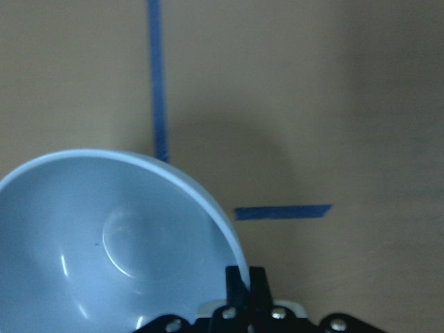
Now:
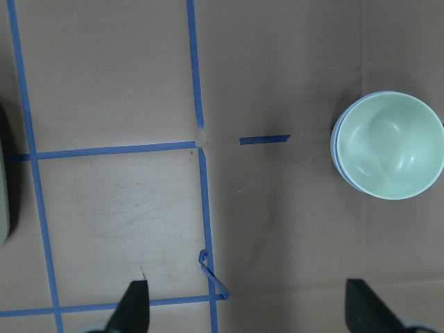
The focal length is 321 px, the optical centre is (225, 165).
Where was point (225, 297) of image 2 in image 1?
out of view
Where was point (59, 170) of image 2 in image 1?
out of view
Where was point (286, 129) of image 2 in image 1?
[323, 194]
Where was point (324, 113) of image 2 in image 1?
[398, 166]
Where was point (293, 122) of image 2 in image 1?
[337, 182]
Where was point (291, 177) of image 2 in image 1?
[330, 282]
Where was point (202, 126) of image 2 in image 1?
hidden
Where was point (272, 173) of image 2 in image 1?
[294, 274]
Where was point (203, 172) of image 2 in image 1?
hidden
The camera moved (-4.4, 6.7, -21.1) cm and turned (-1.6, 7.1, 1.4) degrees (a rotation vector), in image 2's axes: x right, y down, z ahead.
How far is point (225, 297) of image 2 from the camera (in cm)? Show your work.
In image 1: out of view, so can't triangulate
Estimated depth ≈ 49.5 cm
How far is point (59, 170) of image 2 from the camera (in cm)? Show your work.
In image 1: out of view, so can't triangulate
Estimated depth ≈ 46.2 cm
